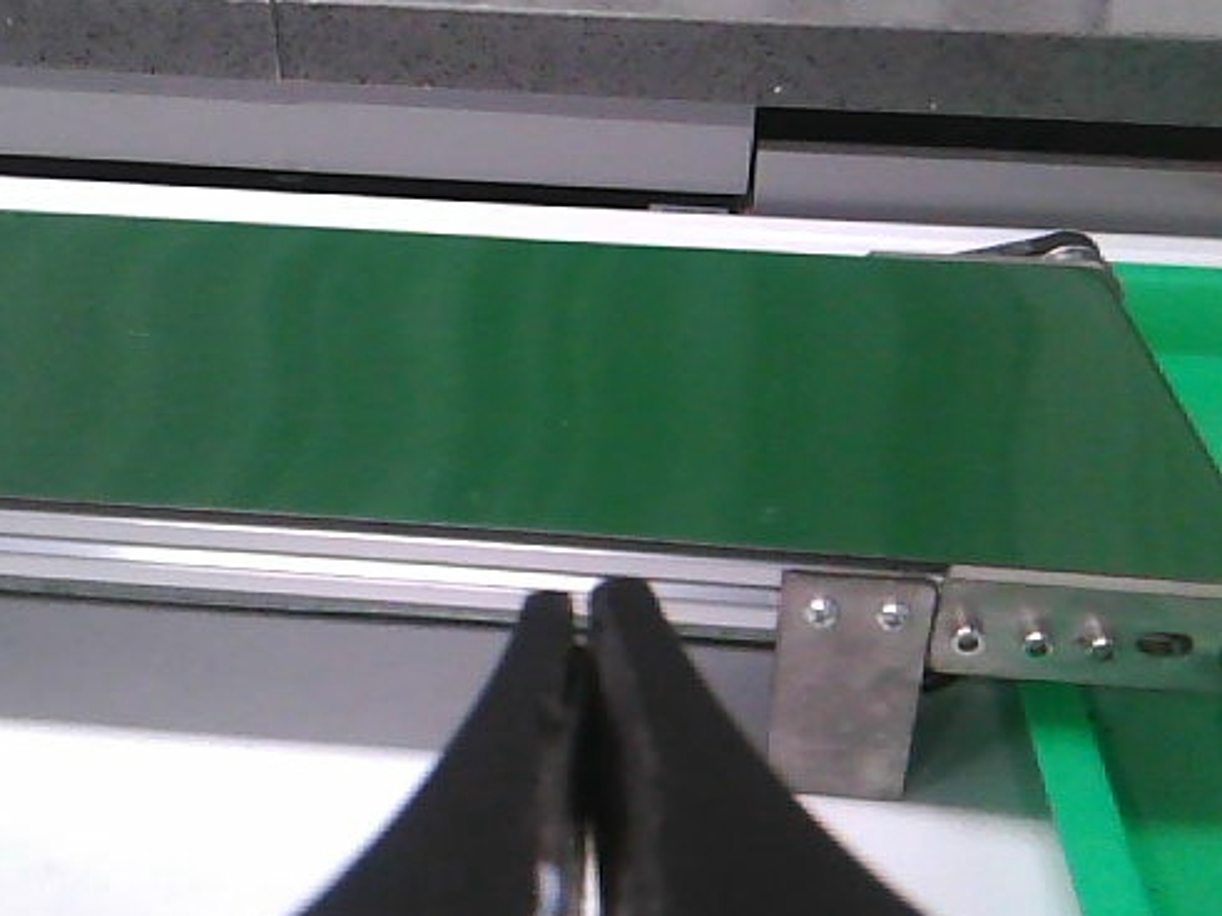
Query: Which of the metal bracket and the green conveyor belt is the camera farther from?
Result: Out of the metal bracket and the green conveyor belt, the one further from the camera is the green conveyor belt.
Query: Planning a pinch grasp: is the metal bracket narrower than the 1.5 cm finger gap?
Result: no
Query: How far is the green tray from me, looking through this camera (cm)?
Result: In this image, the depth of the green tray is roughly 29.8 cm.
